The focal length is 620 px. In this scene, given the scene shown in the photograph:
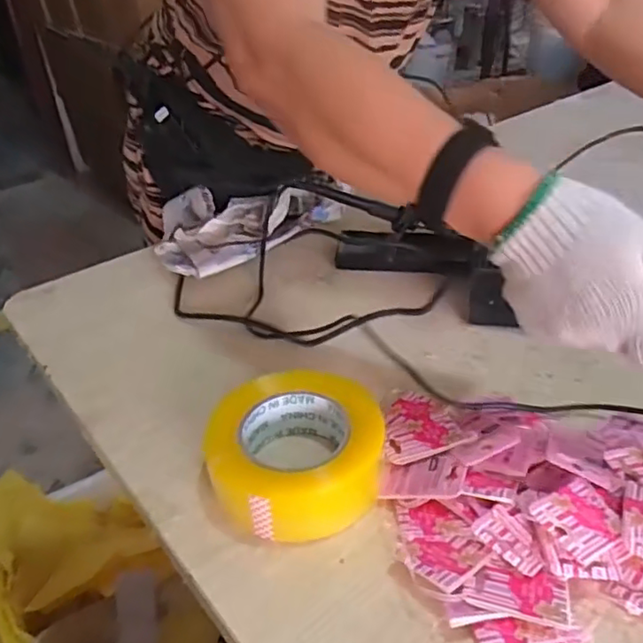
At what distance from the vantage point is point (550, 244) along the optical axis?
36.3 cm

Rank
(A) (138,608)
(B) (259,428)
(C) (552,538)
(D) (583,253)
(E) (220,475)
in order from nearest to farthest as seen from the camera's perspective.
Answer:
(D) (583,253) → (C) (552,538) → (E) (220,475) → (B) (259,428) → (A) (138,608)

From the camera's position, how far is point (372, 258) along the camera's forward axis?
749 mm

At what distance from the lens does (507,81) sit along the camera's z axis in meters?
1.945

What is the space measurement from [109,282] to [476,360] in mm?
443

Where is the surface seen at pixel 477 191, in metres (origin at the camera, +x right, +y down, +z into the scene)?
(0.099, -0.082, 0.391)

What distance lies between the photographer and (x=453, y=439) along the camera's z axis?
0.472 m

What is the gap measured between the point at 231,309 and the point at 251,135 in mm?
292

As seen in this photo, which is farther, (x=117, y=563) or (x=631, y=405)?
(x=117, y=563)

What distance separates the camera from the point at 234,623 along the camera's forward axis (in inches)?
15.02

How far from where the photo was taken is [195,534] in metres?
0.439

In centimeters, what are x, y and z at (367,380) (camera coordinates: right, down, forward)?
(4.2, 5.4, 56.4)

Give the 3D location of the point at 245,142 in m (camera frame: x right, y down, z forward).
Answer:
(-0.105, -0.250, 0.856)

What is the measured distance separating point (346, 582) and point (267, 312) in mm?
356

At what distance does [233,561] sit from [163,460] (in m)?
0.120

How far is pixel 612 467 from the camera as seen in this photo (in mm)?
447

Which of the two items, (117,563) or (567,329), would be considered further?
(117,563)

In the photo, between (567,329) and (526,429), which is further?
(526,429)

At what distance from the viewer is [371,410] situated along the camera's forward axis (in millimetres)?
463

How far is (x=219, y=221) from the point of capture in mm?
818

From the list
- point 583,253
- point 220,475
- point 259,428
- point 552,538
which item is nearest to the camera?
point 583,253

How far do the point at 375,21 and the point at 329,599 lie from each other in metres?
0.613

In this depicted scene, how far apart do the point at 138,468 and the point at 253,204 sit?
45.5 cm
